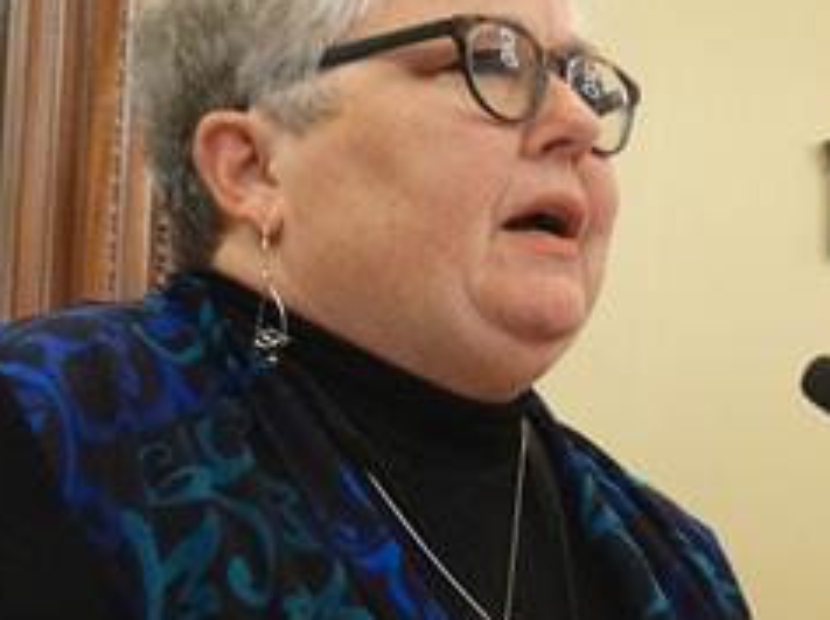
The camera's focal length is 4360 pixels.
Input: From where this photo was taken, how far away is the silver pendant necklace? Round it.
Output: About 6 feet
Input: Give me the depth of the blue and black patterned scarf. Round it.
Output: About 6 feet
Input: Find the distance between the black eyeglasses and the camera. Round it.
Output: About 6 feet
